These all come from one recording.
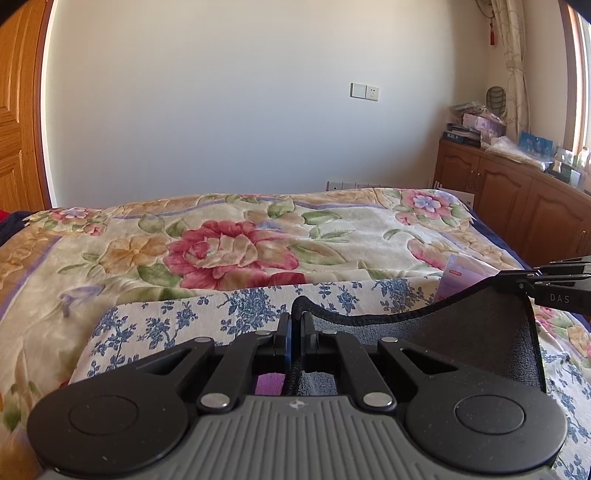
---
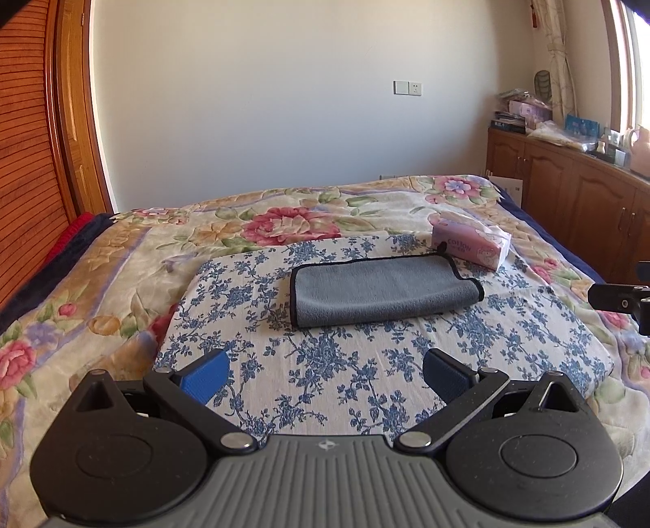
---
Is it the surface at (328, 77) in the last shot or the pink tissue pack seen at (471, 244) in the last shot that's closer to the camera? pink tissue pack seen at (471, 244) in the last shot
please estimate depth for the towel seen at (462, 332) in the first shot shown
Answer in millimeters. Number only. 196
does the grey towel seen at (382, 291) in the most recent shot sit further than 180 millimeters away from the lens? Yes.
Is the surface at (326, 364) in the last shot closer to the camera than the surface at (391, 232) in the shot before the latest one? Yes.
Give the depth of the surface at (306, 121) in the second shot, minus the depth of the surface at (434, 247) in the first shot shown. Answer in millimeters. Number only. 889
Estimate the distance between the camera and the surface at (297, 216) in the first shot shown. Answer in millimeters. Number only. 639
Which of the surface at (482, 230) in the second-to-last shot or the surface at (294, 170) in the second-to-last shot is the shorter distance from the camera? surface at (482, 230) in the second-to-last shot
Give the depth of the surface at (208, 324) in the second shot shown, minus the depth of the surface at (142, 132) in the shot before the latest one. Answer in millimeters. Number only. -707
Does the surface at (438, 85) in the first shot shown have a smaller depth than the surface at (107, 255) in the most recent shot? No.
